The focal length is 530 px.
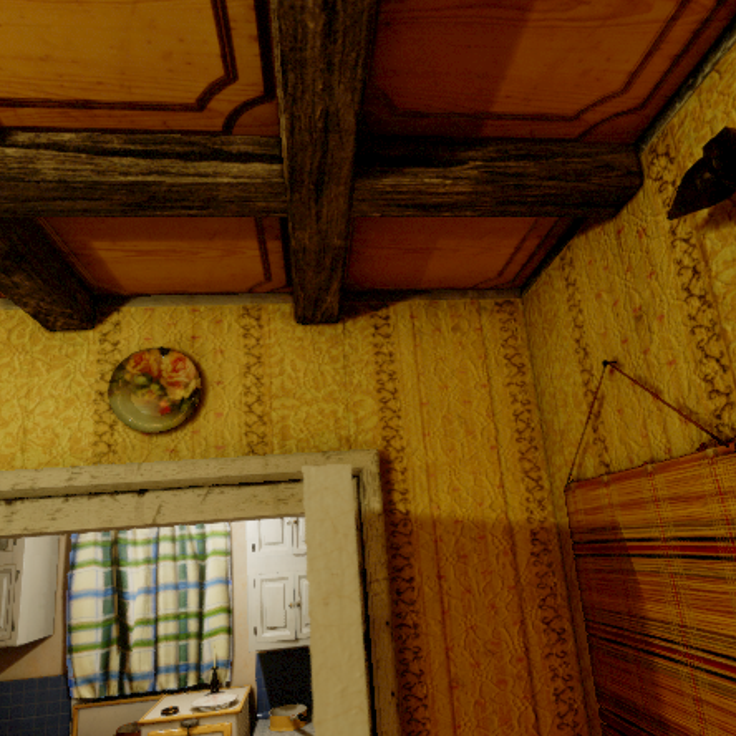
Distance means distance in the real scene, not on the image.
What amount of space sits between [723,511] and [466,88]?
1025mm

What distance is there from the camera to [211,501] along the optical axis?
170cm

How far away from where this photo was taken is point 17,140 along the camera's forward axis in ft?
3.94

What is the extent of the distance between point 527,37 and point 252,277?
44.1 inches

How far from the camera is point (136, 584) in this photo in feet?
12.7

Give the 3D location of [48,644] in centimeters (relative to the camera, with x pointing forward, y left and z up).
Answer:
(379, 233, -203)

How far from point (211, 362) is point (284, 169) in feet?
2.90

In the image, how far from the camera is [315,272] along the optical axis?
5.30 feet

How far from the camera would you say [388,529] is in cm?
176

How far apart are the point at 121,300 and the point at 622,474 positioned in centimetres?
173

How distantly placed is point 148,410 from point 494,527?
125cm

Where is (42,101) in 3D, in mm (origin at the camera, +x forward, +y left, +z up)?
(1138, 657, 531)

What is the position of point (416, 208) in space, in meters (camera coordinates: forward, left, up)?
(1.37, -0.13, 0.40)

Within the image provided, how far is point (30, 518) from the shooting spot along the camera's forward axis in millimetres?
1635

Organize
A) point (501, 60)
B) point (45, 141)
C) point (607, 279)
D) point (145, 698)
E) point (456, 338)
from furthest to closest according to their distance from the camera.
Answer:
point (145, 698) > point (456, 338) > point (607, 279) > point (45, 141) > point (501, 60)

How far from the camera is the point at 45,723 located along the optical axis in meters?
3.60

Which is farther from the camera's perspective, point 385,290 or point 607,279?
point 385,290

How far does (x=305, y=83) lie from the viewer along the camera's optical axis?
0.98 meters

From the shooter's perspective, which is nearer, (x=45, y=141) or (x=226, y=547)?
(x=45, y=141)

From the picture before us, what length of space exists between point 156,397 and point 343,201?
0.97 m

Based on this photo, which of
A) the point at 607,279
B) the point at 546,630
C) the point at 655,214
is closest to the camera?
the point at 655,214

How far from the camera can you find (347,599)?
0.71 meters

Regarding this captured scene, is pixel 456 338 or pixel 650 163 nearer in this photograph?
pixel 650 163
